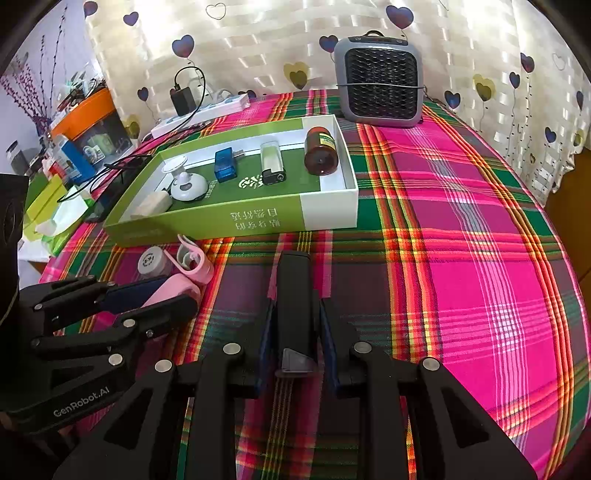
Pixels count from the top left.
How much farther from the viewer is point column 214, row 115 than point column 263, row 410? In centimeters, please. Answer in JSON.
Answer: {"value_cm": 31.6}
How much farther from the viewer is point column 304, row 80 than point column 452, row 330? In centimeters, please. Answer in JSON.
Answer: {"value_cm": 32.8}
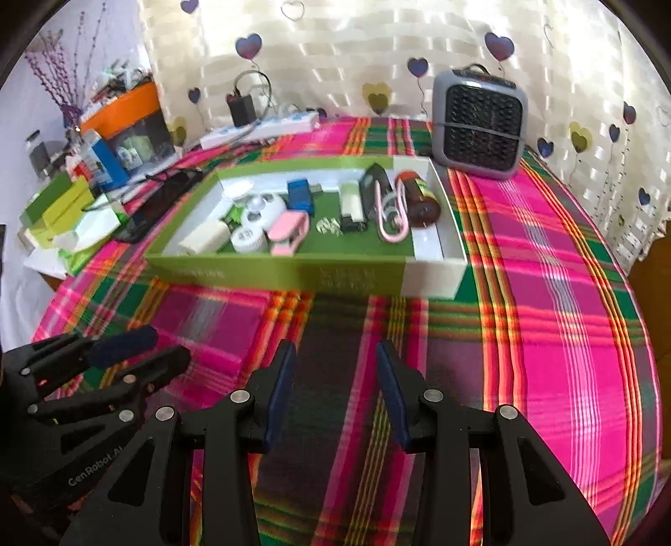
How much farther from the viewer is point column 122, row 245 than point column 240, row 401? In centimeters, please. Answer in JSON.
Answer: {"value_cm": 18.3}
